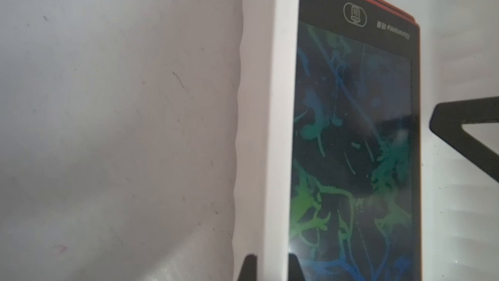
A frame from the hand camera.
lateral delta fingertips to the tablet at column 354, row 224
right 5.7 cm
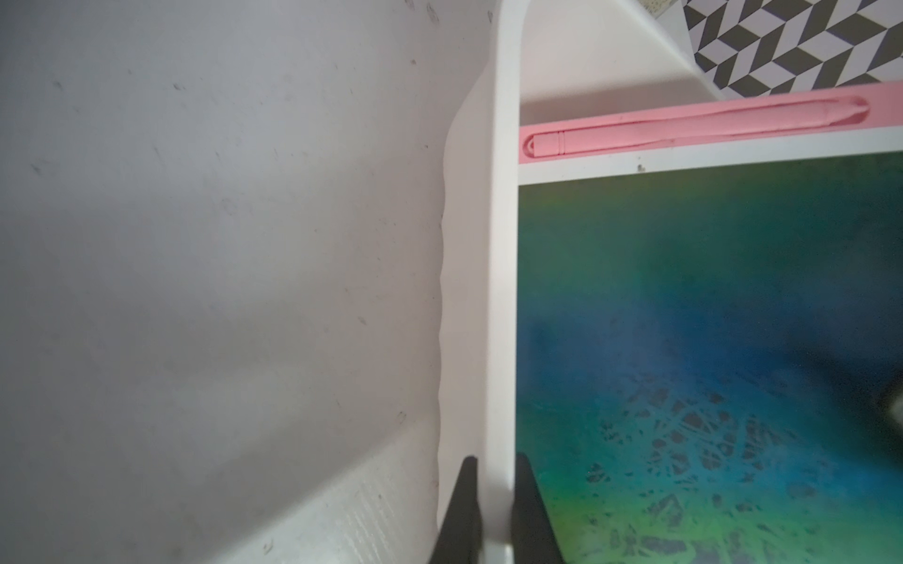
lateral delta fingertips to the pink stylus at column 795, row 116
right 10.9 cm
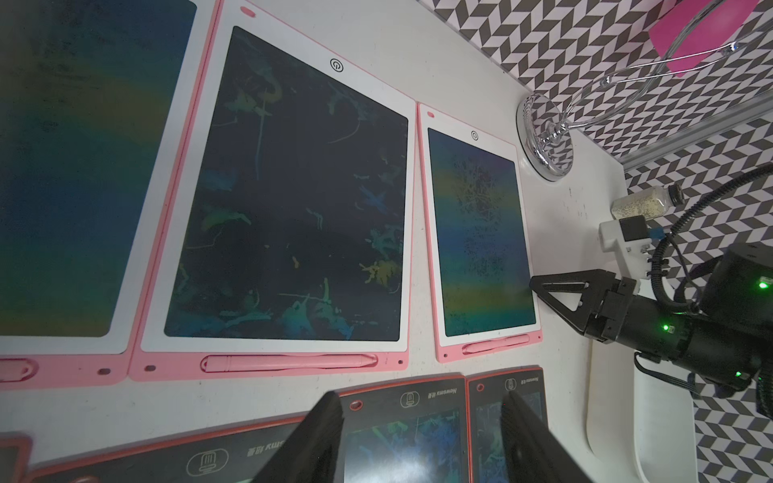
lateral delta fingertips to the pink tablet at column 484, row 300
right 9.9 cm
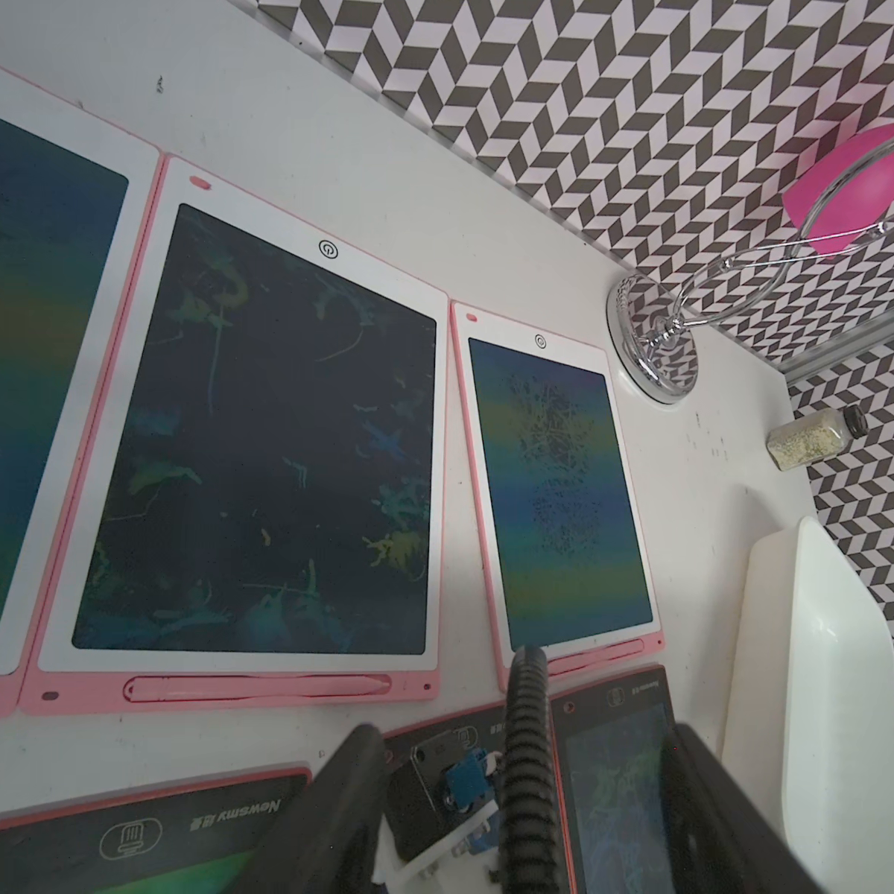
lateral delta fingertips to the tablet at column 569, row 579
right 6.5 cm
